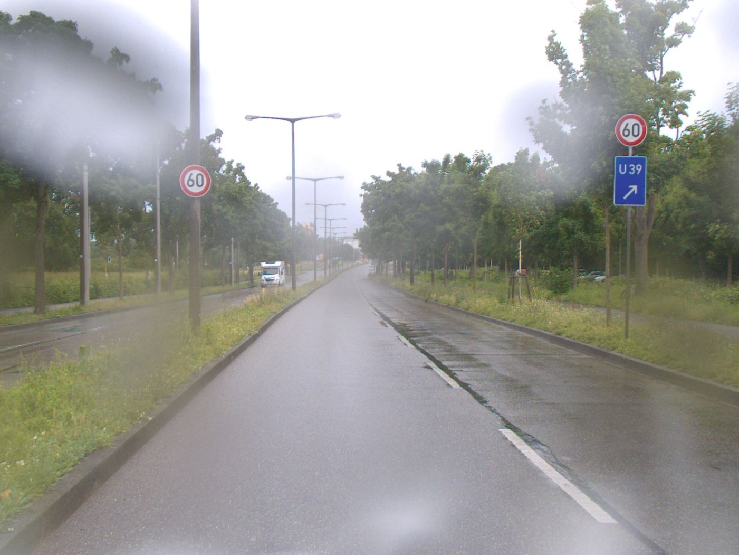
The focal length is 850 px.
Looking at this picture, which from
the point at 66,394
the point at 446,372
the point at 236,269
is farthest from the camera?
the point at 236,269

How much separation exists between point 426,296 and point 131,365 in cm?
3707

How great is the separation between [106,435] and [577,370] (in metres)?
12.1

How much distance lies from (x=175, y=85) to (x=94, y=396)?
364 inches

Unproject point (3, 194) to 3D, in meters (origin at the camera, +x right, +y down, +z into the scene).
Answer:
(-12.40, -2.68, 28.34)

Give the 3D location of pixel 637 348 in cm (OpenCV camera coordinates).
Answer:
(468, 118, 1509)

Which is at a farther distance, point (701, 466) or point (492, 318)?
point (492, 318)

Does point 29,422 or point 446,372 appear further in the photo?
point 446,372

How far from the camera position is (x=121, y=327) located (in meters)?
16.0

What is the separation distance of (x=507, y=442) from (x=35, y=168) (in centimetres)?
2602

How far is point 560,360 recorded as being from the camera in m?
16.8

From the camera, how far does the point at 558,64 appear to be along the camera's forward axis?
16.7 meters

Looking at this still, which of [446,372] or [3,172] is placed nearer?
[446,372]

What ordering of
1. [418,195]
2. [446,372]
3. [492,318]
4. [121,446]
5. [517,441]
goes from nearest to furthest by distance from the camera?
[121,446]
[517,441]
[446,372]
[492,318]
[418,195]

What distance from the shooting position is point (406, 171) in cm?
6994

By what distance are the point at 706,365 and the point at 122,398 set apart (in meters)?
8.23

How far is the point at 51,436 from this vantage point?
654 cm

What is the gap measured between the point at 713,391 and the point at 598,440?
4.23m

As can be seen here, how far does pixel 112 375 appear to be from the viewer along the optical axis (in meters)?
10.2

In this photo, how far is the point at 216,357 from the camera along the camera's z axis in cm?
1295

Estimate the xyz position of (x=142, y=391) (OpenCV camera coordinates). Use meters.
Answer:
(-2.34, 1.11, 8.66)

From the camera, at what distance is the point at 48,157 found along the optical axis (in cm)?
3049

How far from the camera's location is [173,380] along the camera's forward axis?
376 inches
